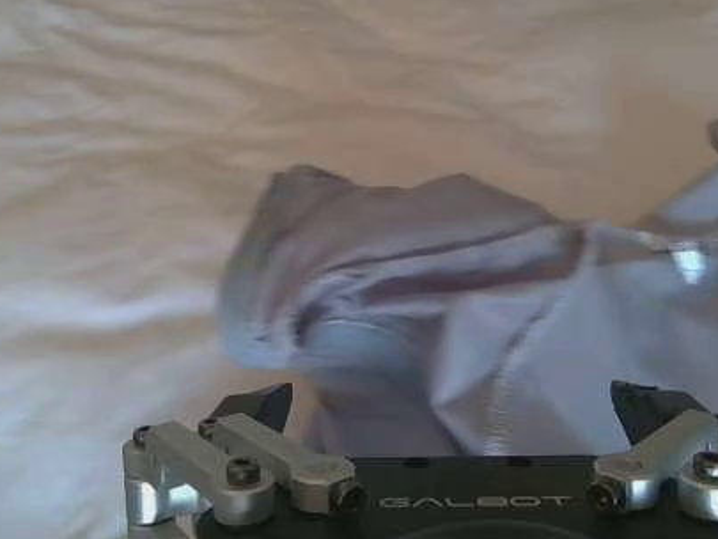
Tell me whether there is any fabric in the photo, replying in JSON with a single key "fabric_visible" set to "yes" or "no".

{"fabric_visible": "yes"}

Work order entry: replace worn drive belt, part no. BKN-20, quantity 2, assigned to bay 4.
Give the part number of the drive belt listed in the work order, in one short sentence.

The drive belt's part number is BKN-20.

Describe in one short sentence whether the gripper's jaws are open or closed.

The gripper's jaws are wide open.

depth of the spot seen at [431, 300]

11.3 in

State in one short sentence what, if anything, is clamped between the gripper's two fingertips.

Nothing is clamped between the fingertips, which are spread apart.

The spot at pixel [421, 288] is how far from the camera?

11.3 in

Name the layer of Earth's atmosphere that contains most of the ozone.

The stratosphere

